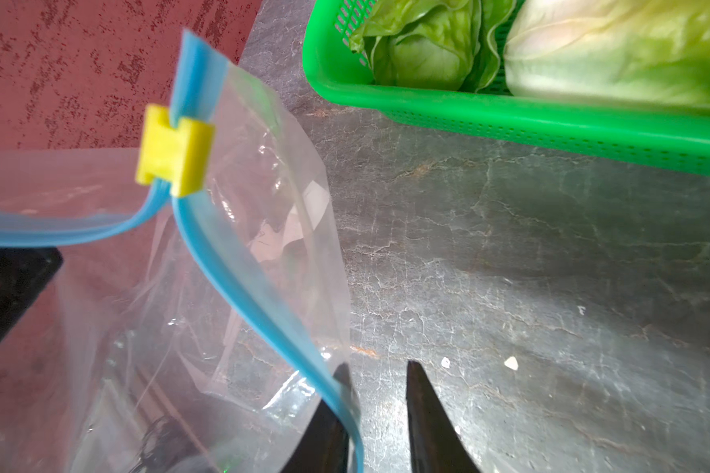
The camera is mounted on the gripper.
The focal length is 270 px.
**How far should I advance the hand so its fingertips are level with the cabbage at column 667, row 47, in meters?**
About 0.081 m.

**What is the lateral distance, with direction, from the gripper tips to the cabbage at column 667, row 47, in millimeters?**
Right 131 mm.

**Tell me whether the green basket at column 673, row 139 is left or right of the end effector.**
Right.

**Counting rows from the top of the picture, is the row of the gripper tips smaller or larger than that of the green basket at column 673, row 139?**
Larger.

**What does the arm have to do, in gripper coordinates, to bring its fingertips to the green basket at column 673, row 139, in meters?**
Right 0.120 m; up 0.068 m; forward 0.051 m.

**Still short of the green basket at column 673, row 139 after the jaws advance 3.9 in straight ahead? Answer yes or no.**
No.

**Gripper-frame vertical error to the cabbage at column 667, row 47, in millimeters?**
Up 101 mm.

